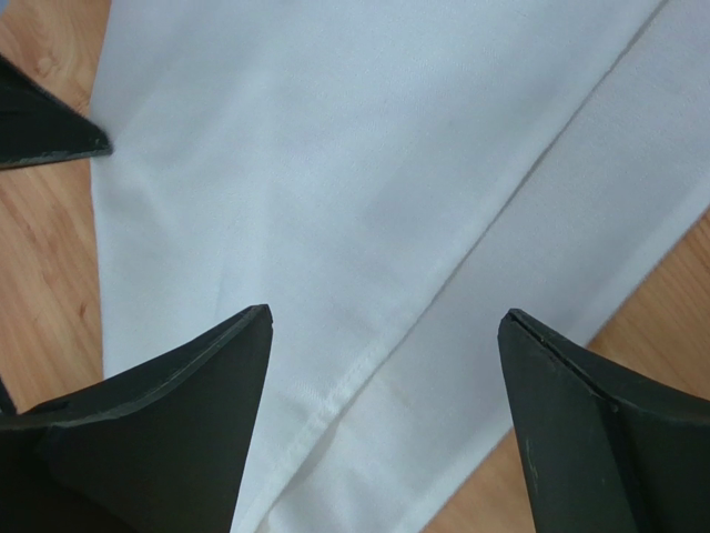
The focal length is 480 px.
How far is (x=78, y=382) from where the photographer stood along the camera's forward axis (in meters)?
0.305

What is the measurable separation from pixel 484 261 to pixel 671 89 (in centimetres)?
9.6

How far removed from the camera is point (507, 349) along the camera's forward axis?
0.136 metres

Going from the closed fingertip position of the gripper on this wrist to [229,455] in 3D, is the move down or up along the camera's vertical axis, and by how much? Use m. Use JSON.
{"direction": "down", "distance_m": 0.028}

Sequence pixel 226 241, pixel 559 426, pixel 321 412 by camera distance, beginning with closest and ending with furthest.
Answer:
pixel 559 426 → pixel 321 412 → pixel 226 241

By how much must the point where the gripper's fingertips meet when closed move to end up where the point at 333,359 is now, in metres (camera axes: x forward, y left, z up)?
(0.078, 0.019, -0.027)

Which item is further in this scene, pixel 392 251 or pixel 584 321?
pixel 392 251

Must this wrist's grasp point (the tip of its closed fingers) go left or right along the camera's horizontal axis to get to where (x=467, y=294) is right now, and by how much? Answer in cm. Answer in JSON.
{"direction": "right", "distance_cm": 4.0}

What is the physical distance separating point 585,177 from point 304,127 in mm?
134

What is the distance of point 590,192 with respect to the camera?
0.602ft

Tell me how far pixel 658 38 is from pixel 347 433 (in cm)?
21.0

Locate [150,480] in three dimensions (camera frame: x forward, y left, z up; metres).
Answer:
(0.078, 0.033, -0.034)

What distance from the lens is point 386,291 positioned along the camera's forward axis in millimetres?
217

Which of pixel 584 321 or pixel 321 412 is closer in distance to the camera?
pixel 584 321

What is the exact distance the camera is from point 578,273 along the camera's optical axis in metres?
0.184

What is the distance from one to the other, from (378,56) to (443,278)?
110 millimetres

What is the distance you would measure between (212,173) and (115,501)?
21.8 centimetres

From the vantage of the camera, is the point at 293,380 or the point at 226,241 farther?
the point at 226,241

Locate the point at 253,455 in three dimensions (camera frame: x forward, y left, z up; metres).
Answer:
(0.246, 0.051, -0.096)

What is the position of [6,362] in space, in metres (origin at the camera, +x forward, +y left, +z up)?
(0.336, 0.235, -0.065)

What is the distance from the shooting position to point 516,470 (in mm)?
191

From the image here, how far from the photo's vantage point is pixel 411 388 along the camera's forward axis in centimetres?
21.1

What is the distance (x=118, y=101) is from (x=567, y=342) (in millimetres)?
298

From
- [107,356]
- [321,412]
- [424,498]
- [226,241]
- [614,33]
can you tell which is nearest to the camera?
[614,33]

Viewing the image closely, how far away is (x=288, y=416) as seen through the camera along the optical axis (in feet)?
0.778

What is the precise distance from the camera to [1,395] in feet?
1.124

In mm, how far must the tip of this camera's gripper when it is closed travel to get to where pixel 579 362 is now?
67
